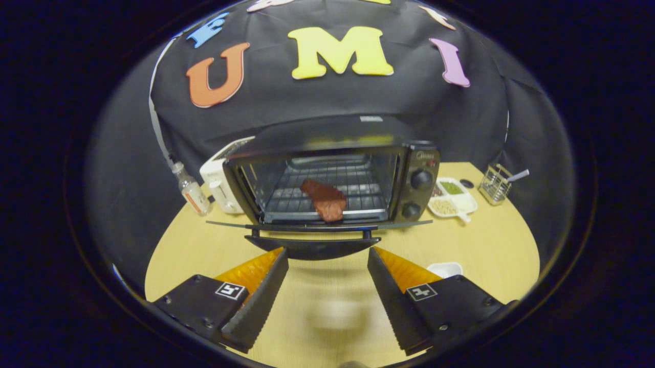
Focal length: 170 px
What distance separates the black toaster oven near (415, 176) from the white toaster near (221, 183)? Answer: 15 in
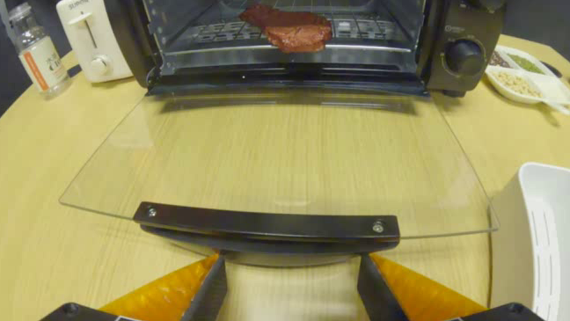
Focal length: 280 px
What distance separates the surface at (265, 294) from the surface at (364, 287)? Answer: 2 in
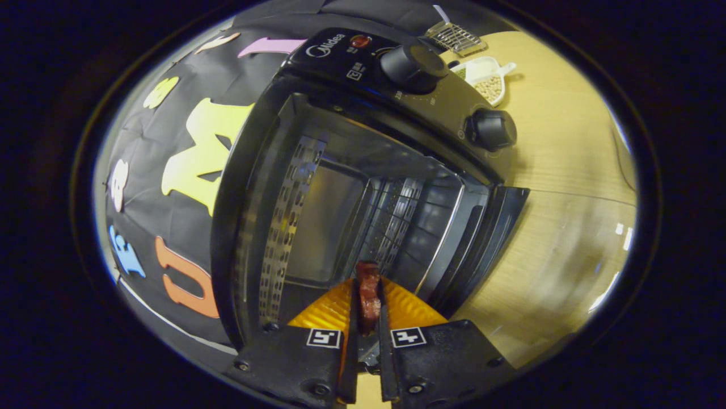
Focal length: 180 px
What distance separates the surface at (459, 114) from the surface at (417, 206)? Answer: 4 in
